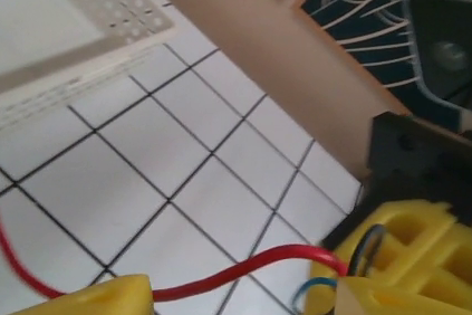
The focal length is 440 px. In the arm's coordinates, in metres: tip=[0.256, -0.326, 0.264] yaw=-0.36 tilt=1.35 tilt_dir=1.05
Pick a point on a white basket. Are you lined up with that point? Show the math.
White basket: pixel (9, 50)
Where the gripper would land if lowered straight down: below the picture
Gap right in the picture ≈ -0.107 m
Gap up in the picture ≈ 0.325 m
Picture right, in the arm's axes = (cos(yaw), sin(yaw)) = (cos(-0.36), sin(-0.36)) = (0.936, -0.352)
Picture up, in the arm's axes = (-sin(yaw), cos(yaw)) = (0.352, 0.936)
Move = gap right × picture right + gap up × picture up = -0.107 × (0.936, -0.352) + 0.325 × (0.352, 0.936) = (0.014, 0.342) m
Goal = tip + move = (0.256, -0.326) + (0.014, 0.342) = (0.270, 0.016) m
Length of the move = √(0.014² + 0.342²) = 0.342 m
Lined up (within 0.02 m)? 0.342 ≥ 0.02, so no
